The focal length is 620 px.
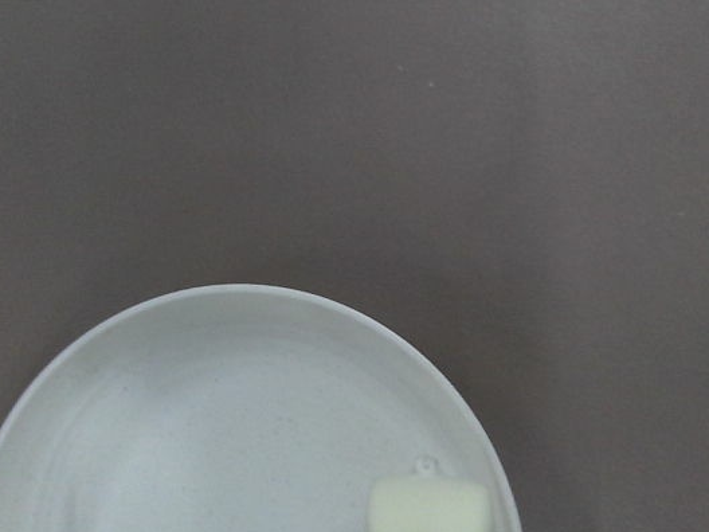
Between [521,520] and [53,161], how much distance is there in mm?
228

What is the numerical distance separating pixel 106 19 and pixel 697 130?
238mm

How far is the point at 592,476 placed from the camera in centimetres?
22.1

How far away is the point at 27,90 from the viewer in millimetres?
260

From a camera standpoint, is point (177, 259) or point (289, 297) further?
point (177, 259)

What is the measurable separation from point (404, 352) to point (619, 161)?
11.0cm

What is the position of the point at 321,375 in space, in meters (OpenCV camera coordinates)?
(-0.012, 0.040, 0.227)

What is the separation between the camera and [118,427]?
0.748 ft

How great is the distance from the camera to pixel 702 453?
0.22 m

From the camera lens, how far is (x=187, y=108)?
9.94 inches

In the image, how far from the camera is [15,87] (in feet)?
0.86

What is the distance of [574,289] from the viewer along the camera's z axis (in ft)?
0.75

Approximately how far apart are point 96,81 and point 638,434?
25.1 cm

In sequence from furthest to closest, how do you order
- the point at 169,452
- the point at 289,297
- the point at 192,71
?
the point at 192,71
the point at 169,452
the point at 289,297

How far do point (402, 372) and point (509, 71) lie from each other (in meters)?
0.12

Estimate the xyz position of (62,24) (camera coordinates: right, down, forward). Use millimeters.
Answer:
(-120, -99, 262)

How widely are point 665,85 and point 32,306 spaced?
0.855 feet

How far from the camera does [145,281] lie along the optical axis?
246 mm

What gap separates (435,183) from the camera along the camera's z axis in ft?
0.78

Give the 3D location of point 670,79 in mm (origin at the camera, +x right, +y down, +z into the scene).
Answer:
(121, -71, 235)

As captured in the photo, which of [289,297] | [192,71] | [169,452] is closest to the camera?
[289,297]

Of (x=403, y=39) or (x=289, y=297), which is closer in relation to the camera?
(x=289, y=297)
